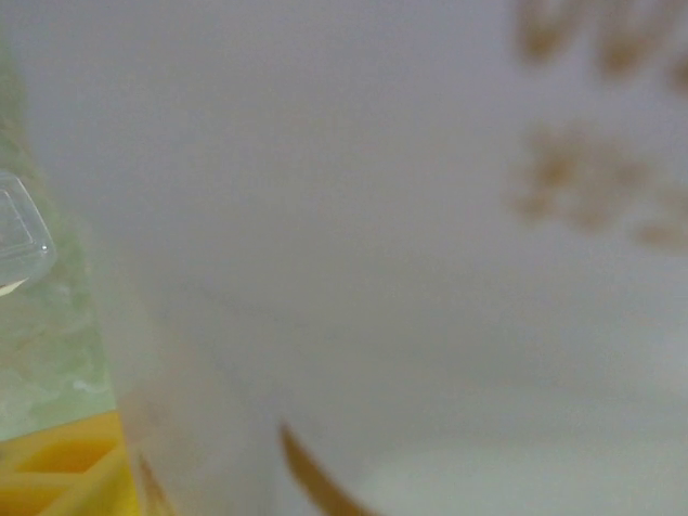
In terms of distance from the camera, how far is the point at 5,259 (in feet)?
0.836

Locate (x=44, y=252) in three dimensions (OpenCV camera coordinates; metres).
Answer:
(-0.196, -0.004, 0.275)

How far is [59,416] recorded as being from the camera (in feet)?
0.816

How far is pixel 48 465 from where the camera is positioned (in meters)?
0.069

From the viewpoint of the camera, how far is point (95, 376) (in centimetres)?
27.5

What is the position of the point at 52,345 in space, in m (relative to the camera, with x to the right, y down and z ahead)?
(-0.180, 0.054, 0.260)

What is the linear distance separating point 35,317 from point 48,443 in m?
0.234

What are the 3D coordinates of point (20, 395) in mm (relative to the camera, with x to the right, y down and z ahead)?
(-182, 77, 237)

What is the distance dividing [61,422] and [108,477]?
9.41 inches

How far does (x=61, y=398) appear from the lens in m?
0.253

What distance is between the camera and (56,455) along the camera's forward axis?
70mm

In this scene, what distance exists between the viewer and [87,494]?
0.056 m

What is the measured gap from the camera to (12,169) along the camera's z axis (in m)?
0.277

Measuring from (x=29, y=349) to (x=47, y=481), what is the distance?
0.786 feet

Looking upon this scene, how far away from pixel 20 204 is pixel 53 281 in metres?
0.055

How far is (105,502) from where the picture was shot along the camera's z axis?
6.0 centimetres
